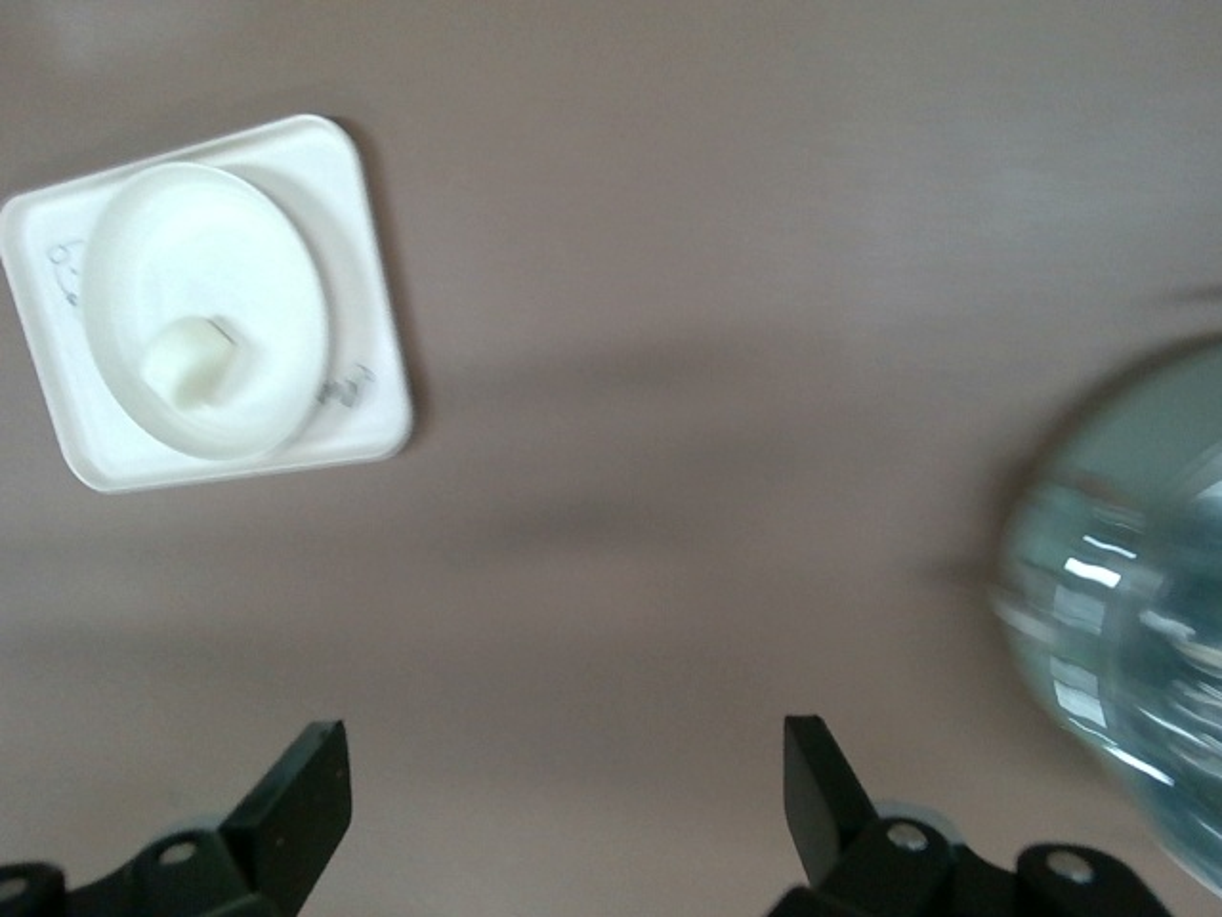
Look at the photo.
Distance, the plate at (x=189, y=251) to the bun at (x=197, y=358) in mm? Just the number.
72
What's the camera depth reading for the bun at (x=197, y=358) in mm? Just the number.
506
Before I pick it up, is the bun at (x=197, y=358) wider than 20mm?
yes
